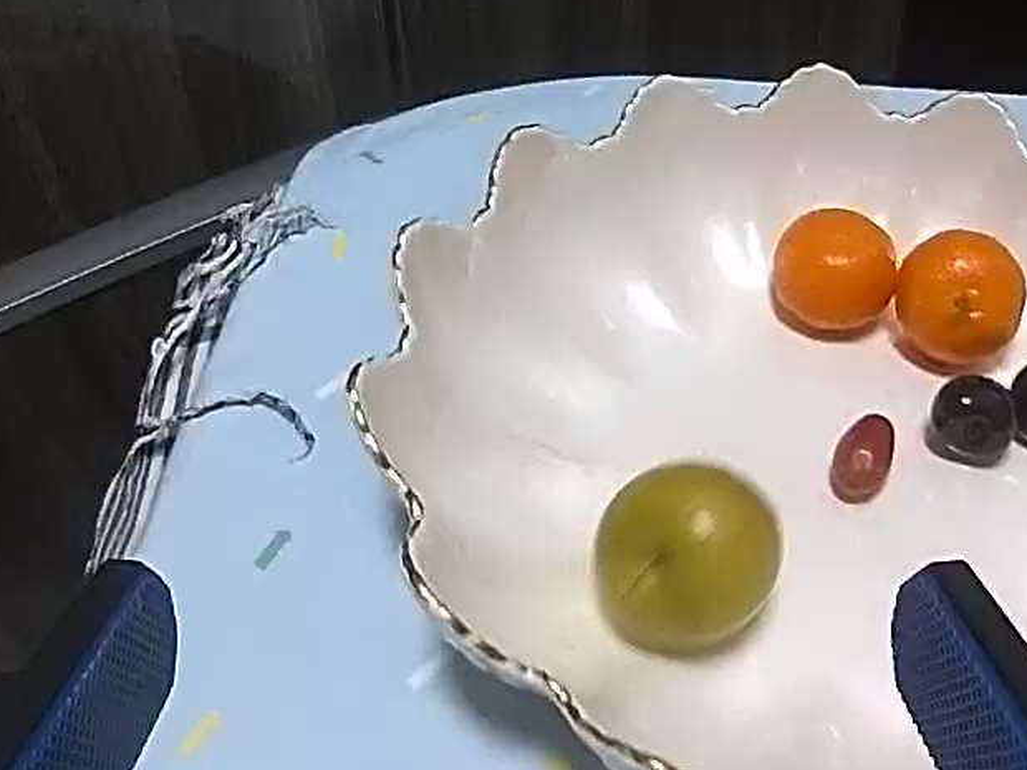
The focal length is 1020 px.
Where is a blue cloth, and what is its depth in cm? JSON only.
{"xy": [282, 663], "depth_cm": 26.8}
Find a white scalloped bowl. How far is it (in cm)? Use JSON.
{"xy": [547, 315], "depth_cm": 33.7}
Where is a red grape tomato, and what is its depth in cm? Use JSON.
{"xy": [862, 459], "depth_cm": 29.4}
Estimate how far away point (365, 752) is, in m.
0.248
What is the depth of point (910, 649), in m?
0.107
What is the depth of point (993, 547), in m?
0.281
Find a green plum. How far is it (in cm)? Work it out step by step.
Position in the image: (688, 558)
Edge pixels: (593, 550), (777, 571)
Apparent size = √((777 − 593)² + (571 − 550)²) = 185 px
Real size ≈ 4.7 cm
Distance = focal length × real size ÷ apparent size = 1020 × 4.7 ÷ 185 = 25.9 cm
